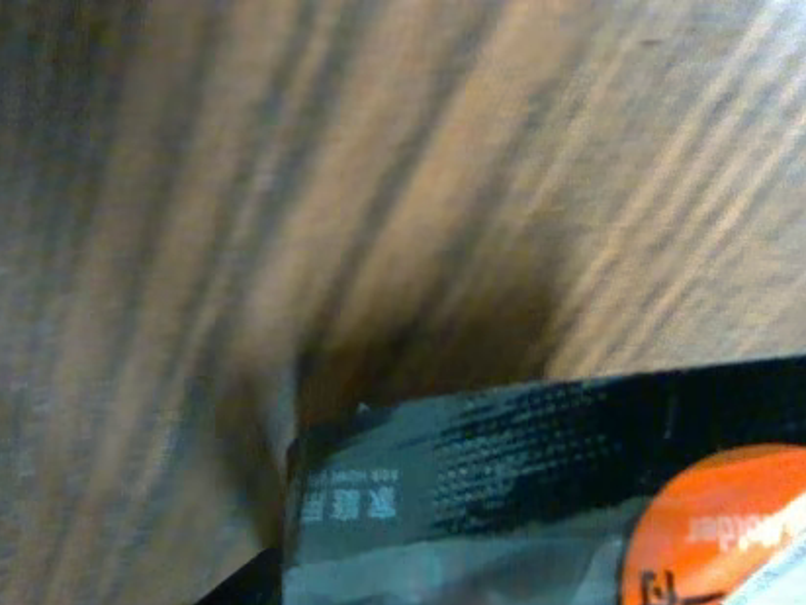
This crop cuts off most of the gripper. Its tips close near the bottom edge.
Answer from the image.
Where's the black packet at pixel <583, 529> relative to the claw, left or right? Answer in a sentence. The black packet at pixel <583, 529> lies to the gripper's right.
